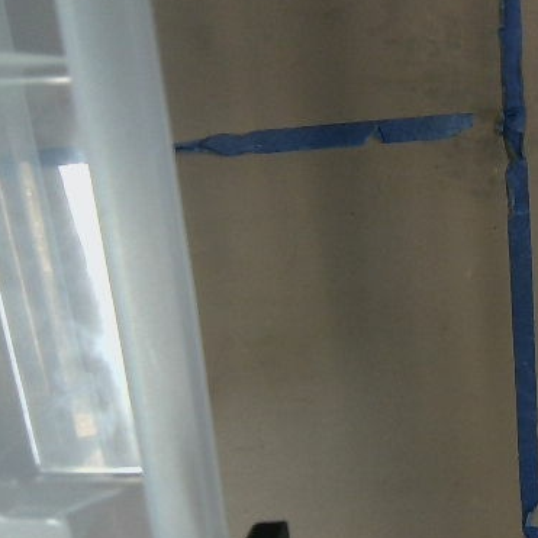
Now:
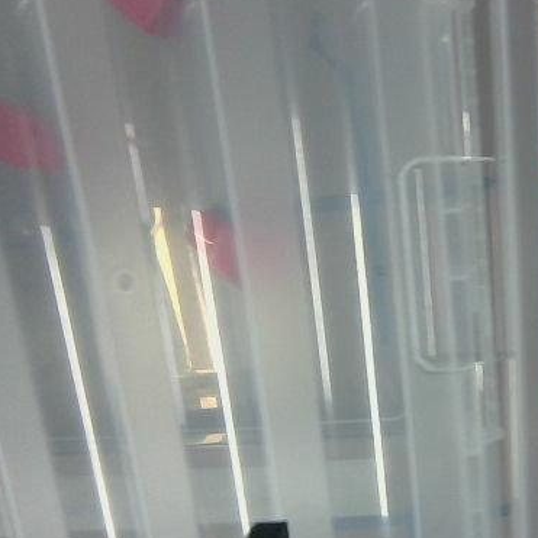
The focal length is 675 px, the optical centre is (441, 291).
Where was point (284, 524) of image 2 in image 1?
on the gripper
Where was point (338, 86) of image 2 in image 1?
out of view
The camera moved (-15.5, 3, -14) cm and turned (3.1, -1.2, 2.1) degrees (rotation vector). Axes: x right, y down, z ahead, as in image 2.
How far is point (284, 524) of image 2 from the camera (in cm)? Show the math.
Match in image 1: it moves with the camera, so can't triangulate
Depth by eye ≈ 14.5 cm
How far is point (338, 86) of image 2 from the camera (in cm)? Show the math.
Match in image 1: out of view, so can't triangulate
Depth by eye ≈ 33.7 cm
